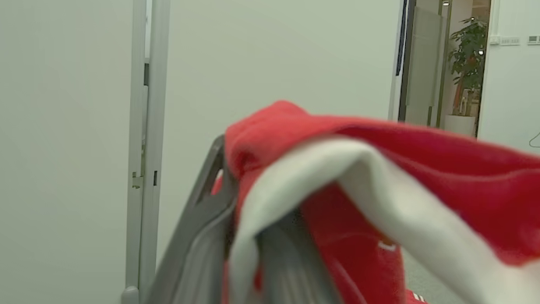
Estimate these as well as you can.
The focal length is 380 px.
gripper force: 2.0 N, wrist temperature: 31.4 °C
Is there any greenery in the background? Yes, a leafy plant
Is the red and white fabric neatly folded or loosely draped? Loosely draped
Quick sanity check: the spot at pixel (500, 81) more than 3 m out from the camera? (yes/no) Yes
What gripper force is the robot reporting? The gripper force reads 2.0 N.
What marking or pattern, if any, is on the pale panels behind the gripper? None, they're plain
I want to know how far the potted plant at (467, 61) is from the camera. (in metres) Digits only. 3.9
